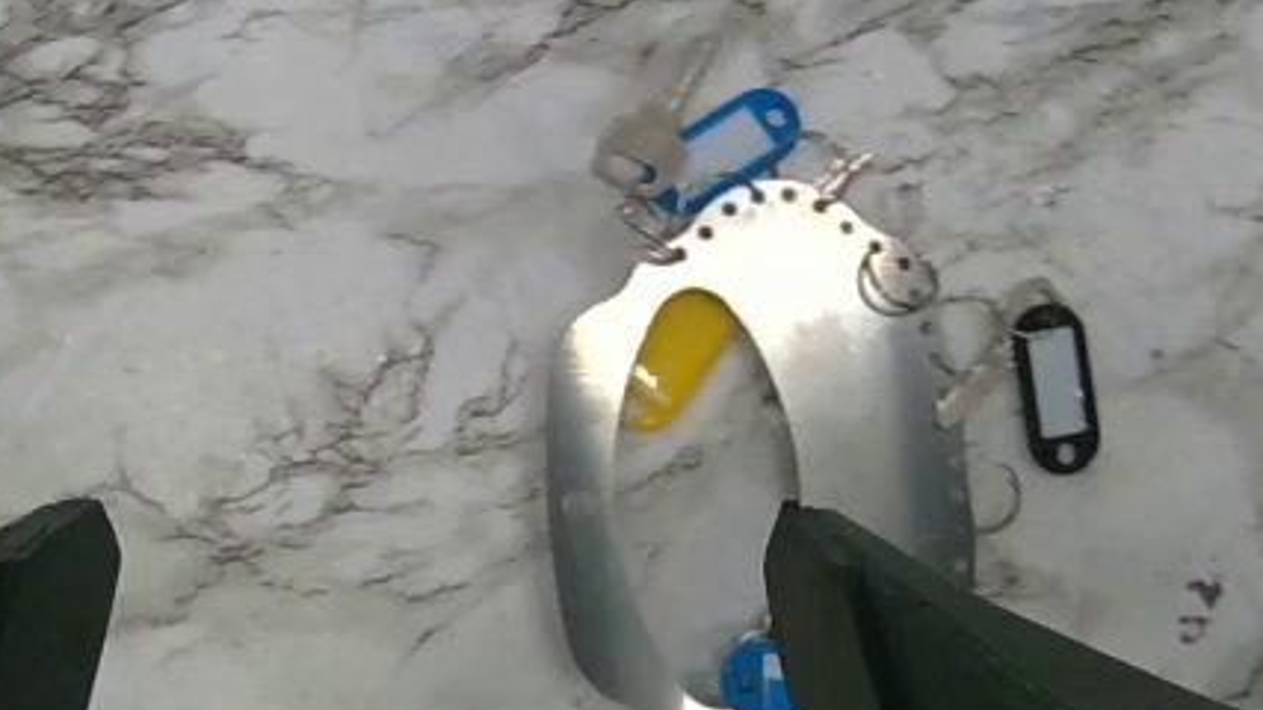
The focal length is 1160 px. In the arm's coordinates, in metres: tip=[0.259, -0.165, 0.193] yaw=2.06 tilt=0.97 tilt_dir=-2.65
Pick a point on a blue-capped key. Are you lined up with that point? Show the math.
Blue-capped key: pixel (755, 690)
Spot straight below the gripper: (472, 513)
Gap right in the image ≈ 0.078 m
Gap up in the image ≈ -0.049 m
Image right, in the arm's axes = (cos(yaw), sin(yaw)) = (cos(2.06), sin(2.06)) = (-0.470, 0.883)
Image up, in the arm's axes = (-sin(yaw), cos(yaw)) = (-0.883, -0.470)
Move = gap right × image right + gap up × image up = 0.078 × (-0.470, 0.883) + (-0.049) × (-0.883, -0.470) = (0.007, 0.092) m
Goal = tip + move = (0.259, -0.165) + (0.007, 0.092) = (0.266, -0.073) m
Distance to move = √(0.007² + 0.092²) = 0.092 m
Lined up (within 0.02 m)? 0.092 ≥ 0.02, so no
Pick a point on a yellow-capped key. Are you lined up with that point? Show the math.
Yellow-capped key: pixel (696, 326)
Spot straight below the gripper: (472, 513)
Gap right in the image ≈ 0.064 m
Gap up in the image ≈ 0.052 m
Image right, in the arm's axes = (cos(yaw), sin(yaw)) = (cos(2.06), sin(2.06)) = (-0.470, 0.883)
Image up, in the arm's axes = (-sin(yaw), cos(yaw)) = (-0.883, -0.470)
Move = gap right × image right + gap up × image up = 0.064 × (-0.470, 0.883) + 0.052 × (-0.883, -0.470) = (-0.076, 0.032) m
Goal = tip + move = (0.259, -0.165) + (-0.076, 0.032) = (0.183, -0.133) m
Distance to move = √((-0.076)² + 0.032²) = 0.082 m
Lined up (within 0.02 m)? 0.082 ≥ 0.02, so no
